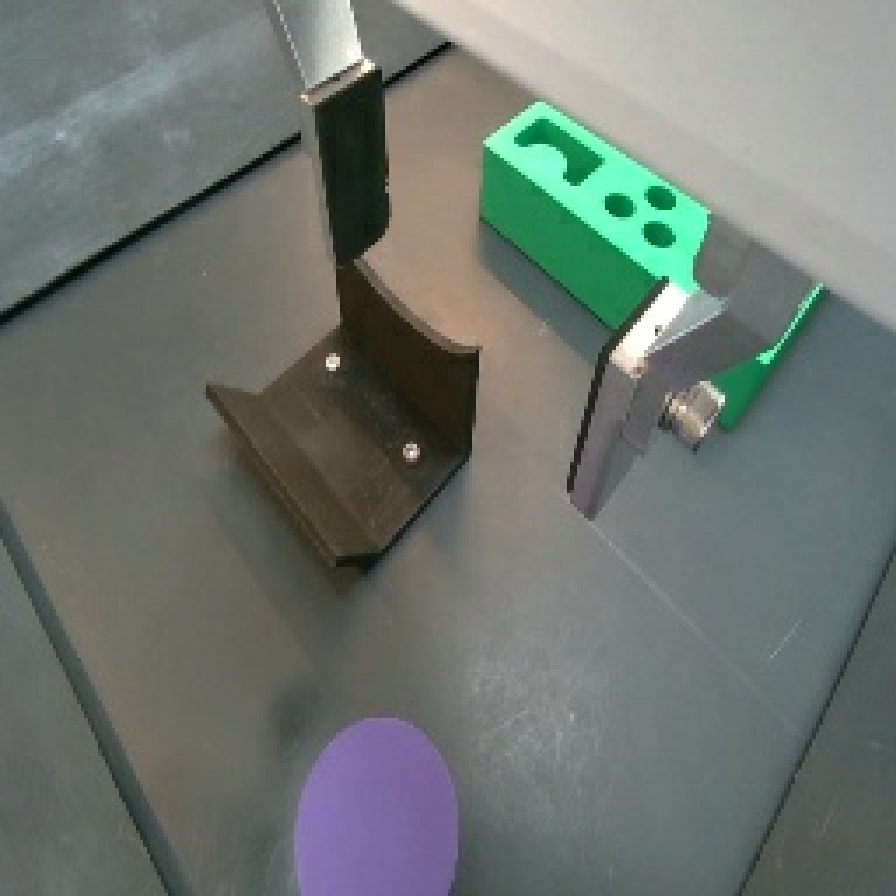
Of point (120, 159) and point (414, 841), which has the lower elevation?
point (120, 159)

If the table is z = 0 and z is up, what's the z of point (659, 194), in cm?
4.5

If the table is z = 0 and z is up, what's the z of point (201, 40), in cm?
6.1

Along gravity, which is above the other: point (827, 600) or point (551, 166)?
point (551, 166)

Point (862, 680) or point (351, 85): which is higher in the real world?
point (351, 85)

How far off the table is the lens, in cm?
28.5

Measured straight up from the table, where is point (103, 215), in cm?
1.9

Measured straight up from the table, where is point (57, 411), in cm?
0.0

